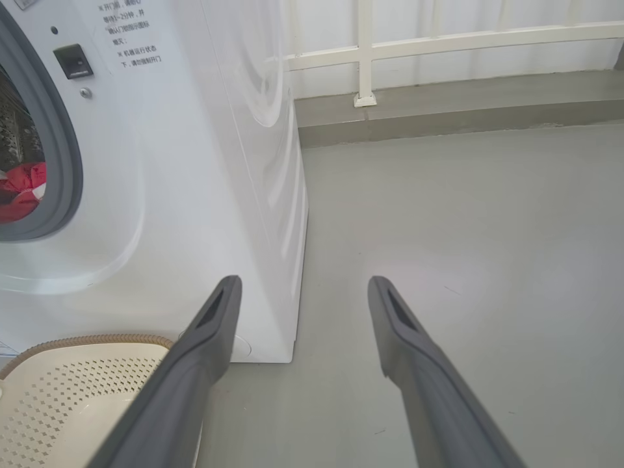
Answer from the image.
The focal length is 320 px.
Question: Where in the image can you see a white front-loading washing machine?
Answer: (191, 163)

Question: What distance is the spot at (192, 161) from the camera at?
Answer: about 24.0 cm

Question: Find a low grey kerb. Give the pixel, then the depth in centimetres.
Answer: (463, 111), 87.9 cm

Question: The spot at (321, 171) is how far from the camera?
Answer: about 87.4 cm

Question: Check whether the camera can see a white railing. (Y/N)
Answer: Y

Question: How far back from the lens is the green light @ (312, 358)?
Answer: not in frame

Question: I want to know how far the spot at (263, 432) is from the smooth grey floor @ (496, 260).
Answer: about 49.2 cm

